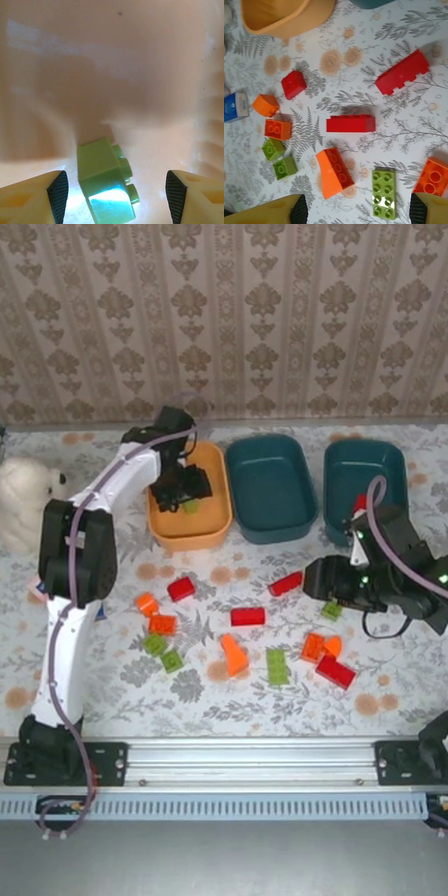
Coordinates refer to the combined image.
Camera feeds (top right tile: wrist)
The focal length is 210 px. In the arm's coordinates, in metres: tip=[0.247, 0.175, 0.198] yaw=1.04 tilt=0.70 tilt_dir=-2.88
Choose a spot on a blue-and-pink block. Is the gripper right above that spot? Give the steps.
Blue-and-pink block: pixel (232, 106)
Going straight down, the gripper lands at: (434, 156)
Offset right in the picture ≈ -0.390 m
Offset up in the picture ≈ 0.088 m
Picture right, in the arm's axes = (cos(yaw), sin(yaw)) = (cos(1.04), sin(1.04)) = (0.506, 0.862)
Picture up, in the arm's axes = (-sin(yaw), cos(yaw)) = (-0.862, 0.506)
Move = offset right × picture right + offset up × picture up = -0.390 × (0.506, 0.862) + 0.088 × (-0.862, 0.506) = (-0.273, -0.292) m
Goal = tip + move = (0.247, 0.175) + (-0.273, -0.292) = (-0.026, -0.117) m
Distance to move = √((-0.273)² + (-0.292)²) = 0.400 m
Lined up (within 0.02 m)? 0.400 ≥ 0.02, so no
